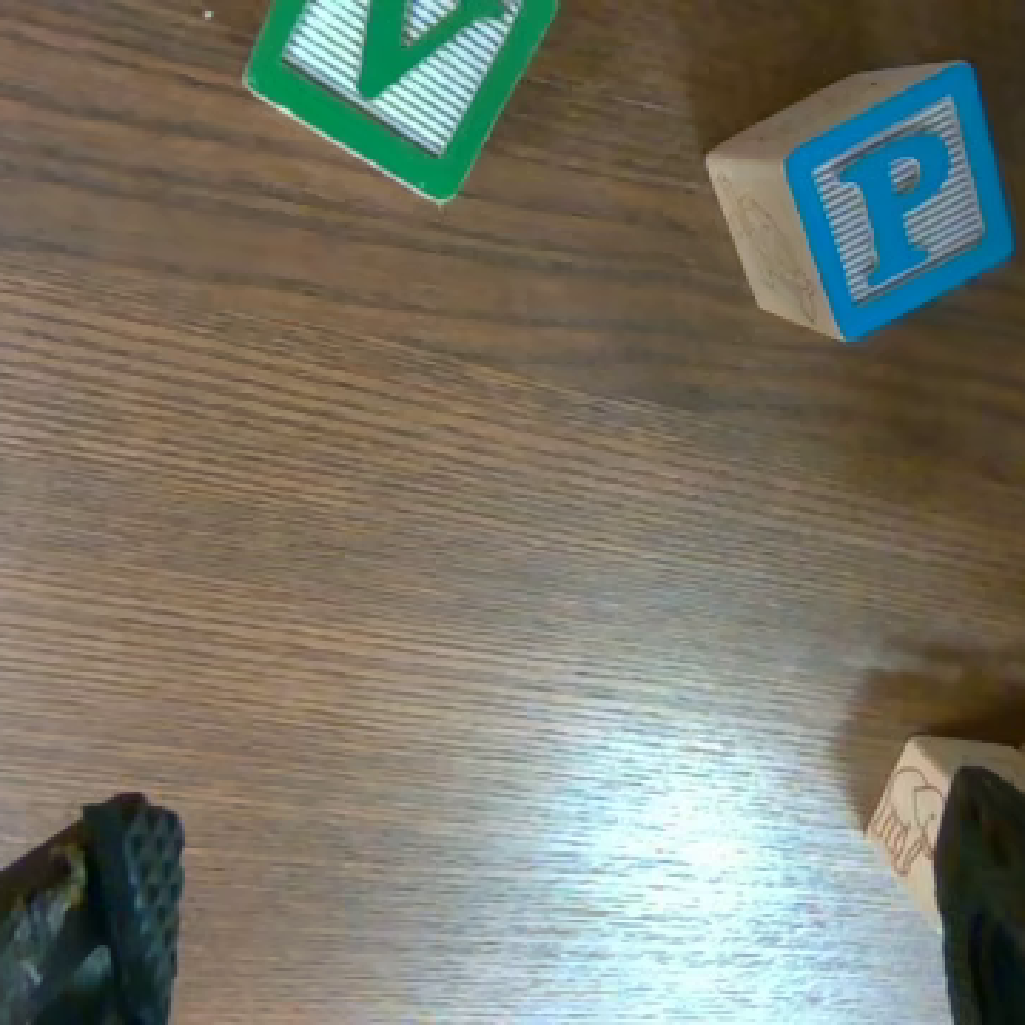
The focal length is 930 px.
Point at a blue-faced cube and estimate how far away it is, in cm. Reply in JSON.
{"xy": [858, 183], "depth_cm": 13.1}
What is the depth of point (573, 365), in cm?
16.5
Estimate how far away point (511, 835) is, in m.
0.20
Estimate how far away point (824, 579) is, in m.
0.19
